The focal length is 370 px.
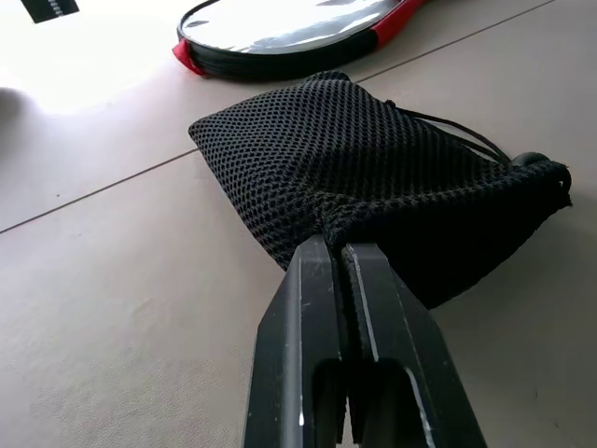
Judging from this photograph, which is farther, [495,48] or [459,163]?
[495,48]

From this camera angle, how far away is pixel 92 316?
0.136 m

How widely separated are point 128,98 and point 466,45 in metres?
0.238

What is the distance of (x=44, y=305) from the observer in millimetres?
141

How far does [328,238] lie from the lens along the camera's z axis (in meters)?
0.095

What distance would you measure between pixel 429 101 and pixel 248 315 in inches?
6.20

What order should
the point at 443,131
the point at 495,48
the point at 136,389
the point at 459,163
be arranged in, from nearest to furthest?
the point at 136,389 < the point at 459,163 < the point at 443,131 < the point at 495,48

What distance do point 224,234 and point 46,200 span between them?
0.352 feet

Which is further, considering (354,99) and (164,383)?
(354,99)

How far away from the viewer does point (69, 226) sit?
0.566 ft

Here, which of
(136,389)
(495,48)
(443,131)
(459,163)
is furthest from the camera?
(495,48)

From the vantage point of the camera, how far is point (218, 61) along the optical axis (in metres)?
0.257

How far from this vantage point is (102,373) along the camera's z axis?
12.0 cm

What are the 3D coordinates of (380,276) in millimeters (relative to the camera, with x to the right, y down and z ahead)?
(15, 10, 71)

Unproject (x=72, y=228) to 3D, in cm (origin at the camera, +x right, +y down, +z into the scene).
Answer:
(-10.6, 0.2, 17.1)

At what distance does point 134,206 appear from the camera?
0.175 meters

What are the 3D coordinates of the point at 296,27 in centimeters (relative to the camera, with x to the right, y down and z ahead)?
(-0.2, -14.7, 27.4)

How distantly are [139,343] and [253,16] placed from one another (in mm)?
271

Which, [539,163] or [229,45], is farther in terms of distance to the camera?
[229,45]

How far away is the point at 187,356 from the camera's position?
12.0cm

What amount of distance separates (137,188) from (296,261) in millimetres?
137

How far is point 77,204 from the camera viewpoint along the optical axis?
0.605ft

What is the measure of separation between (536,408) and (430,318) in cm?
5.8
